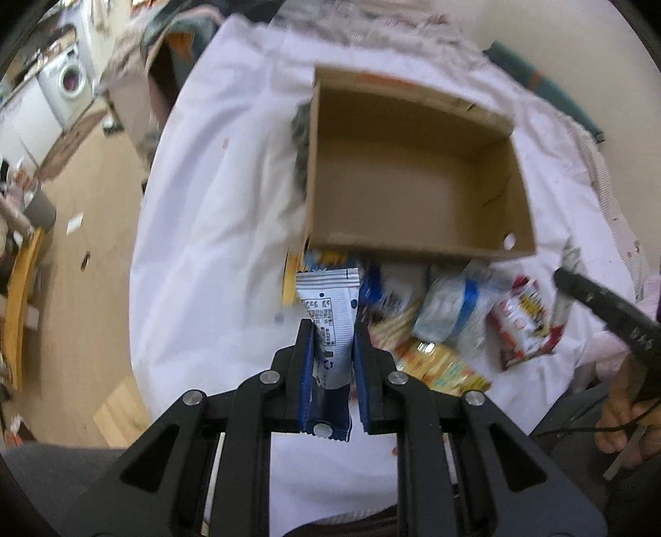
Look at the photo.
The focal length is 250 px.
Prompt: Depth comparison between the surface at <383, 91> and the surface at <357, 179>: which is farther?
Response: The farther one is the surface at <357, 179>.

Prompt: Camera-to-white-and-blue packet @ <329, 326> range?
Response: Approximately 4.1 in.

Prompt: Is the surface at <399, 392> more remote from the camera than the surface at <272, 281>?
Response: no

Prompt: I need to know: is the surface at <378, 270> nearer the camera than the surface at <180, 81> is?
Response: yes

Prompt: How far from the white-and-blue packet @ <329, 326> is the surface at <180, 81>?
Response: About 23.4 in, straight-line.

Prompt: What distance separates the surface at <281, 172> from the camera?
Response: The surface at <281, 172> sits about 13.4 in away.

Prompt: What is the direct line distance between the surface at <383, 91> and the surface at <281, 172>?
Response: About 7.0 in.

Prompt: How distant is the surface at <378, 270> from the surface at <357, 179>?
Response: Estimated: 5.5 in.

